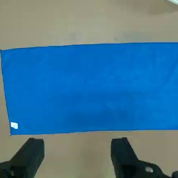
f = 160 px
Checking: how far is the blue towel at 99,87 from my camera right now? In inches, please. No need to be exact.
roughly 24 in
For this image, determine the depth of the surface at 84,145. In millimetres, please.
roughly 651 mm
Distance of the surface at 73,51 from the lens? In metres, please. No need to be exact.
roughly 0.59 m
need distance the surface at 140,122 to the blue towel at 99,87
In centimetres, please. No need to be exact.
roughly 22 cm
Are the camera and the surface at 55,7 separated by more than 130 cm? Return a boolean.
false
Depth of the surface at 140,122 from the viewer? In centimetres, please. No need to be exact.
roughly 63 cm
